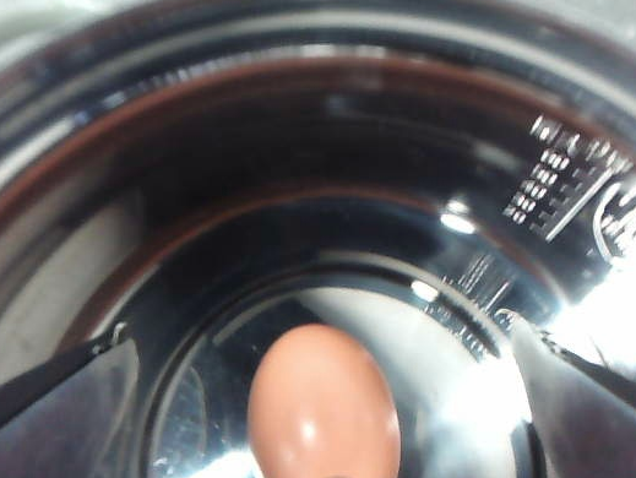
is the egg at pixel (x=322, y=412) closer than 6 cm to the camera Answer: no
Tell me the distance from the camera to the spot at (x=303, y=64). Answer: around 15.1 cm
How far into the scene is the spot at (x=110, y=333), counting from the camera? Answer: around 17.1 cm
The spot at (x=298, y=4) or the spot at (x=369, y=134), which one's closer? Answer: the spot at (x=298, y=4)
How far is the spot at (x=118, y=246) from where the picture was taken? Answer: around 16.7 cm
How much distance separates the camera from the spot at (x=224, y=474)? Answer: around 19.5 cm
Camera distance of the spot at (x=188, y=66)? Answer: around 14.5 cm
